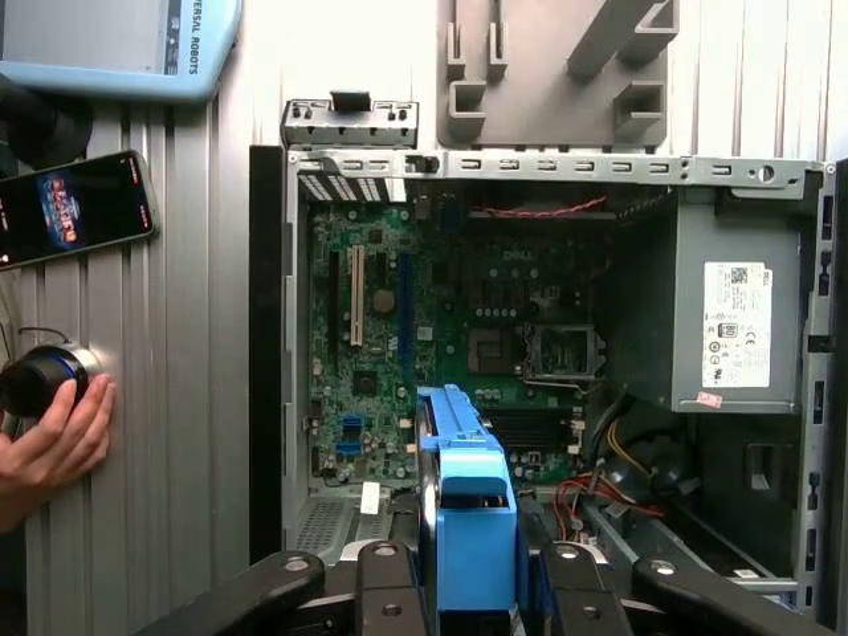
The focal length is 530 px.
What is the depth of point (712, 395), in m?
0.323
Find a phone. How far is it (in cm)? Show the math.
Position in the image: (73, 204)
Opposite edges: (62, 168), (81, 250)
Apparent size = √((81 − 62)² + (250 − 168)²) = 84 px
Actual size ≈ 7.4 cm
Depth = focal length × actual size / apparent size = 530 × 7.4 / 84 = 46.7 cm
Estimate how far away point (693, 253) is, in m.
0.320
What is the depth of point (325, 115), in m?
0.341
